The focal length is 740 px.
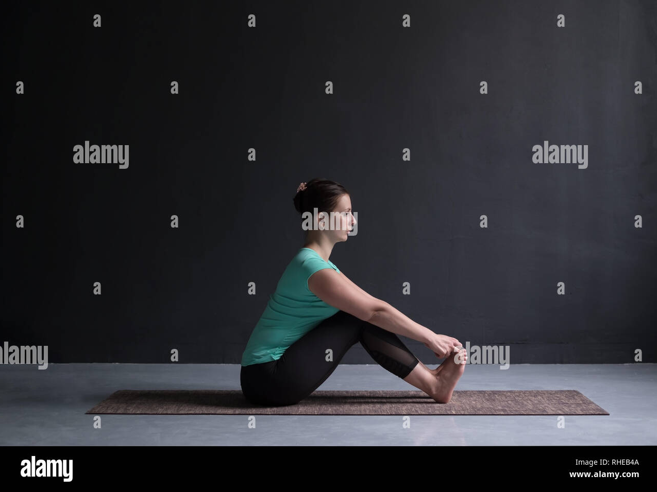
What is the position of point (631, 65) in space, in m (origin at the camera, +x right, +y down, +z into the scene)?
(1.68, -1.00, 4.09)

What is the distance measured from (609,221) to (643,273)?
344 millimetres

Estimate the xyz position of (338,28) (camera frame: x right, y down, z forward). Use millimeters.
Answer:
(57, -1210, 4090)

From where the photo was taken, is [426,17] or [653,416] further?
[426,17]

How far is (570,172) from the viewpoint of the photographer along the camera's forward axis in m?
4.08

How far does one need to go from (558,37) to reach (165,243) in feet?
8.06

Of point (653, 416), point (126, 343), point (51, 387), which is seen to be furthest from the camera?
point (126, 343)

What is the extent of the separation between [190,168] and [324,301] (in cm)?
174

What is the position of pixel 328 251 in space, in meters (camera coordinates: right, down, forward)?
(0.00, 0.02, 2.80)

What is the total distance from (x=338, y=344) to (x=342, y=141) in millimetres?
1710

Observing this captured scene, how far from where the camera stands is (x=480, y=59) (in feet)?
13.4

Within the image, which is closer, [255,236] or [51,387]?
[51,387]

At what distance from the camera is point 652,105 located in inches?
160

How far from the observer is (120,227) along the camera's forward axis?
13.3ft

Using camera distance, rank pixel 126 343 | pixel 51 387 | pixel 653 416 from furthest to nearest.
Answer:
pixel 126 343, pixel 51 387, pixel 653 416

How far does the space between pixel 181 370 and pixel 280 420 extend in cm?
145

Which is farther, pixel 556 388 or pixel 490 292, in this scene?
pixel 490 292

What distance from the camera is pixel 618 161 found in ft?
13.4

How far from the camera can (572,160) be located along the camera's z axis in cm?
408

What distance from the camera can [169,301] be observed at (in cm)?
407

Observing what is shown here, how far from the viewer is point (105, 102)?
4.08 metres

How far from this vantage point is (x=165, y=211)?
4.08 meters

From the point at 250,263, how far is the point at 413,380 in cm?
158
